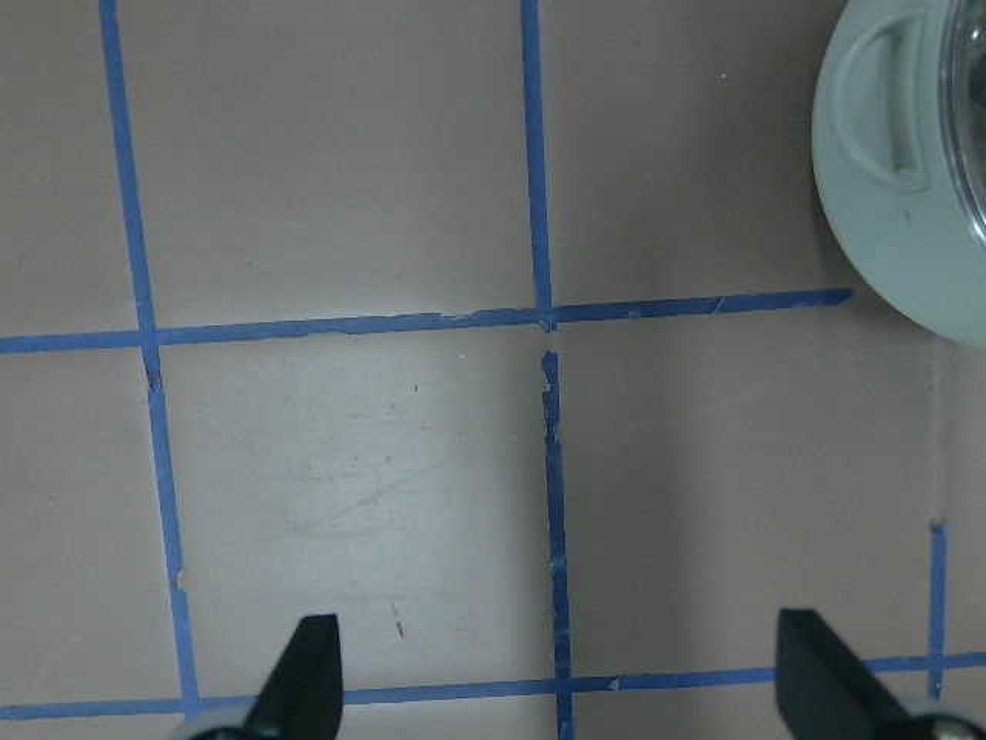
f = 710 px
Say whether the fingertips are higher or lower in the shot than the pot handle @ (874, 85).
Lower
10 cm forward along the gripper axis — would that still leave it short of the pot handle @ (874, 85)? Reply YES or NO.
YES
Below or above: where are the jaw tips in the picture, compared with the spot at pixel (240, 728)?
Above
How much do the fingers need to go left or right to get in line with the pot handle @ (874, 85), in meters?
Right: 0.168 m
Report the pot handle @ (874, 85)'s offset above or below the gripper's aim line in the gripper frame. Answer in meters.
Up: 0.175 m
